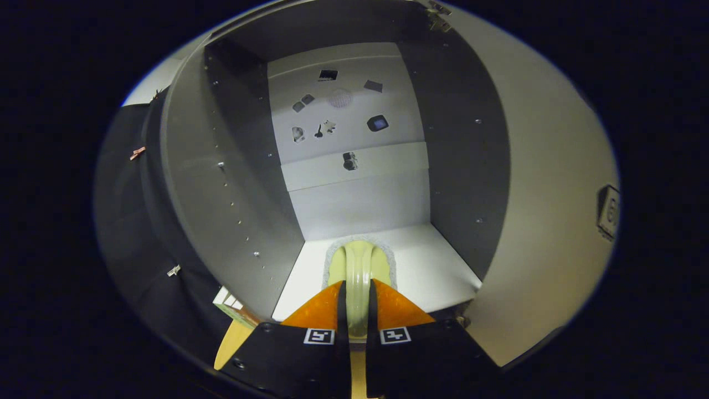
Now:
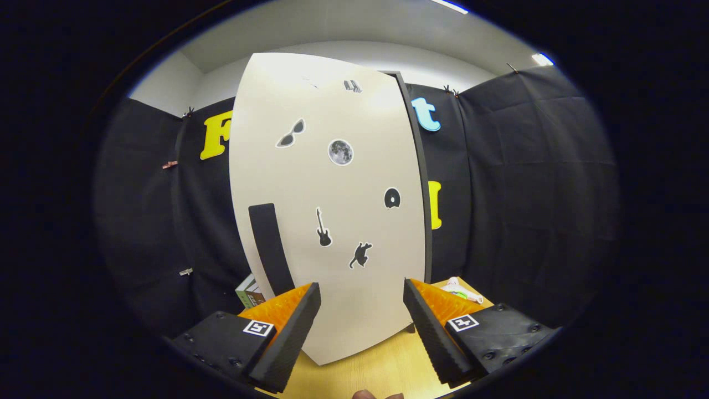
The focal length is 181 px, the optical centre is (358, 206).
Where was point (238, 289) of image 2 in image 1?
[216, 301]
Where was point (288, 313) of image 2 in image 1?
on the gripper
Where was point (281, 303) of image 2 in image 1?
on the gripper
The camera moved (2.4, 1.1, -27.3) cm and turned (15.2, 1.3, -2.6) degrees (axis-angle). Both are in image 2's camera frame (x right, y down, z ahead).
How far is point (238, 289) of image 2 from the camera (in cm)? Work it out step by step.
Same point in image 1: (216, 301)
Lens distortion: too large to triangulate
Depth ≈ 46.9 cm
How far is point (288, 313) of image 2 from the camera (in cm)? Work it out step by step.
Same point in image 1: it moves with the camera, so can't triangulate
Depth ≈ 8.9 cm
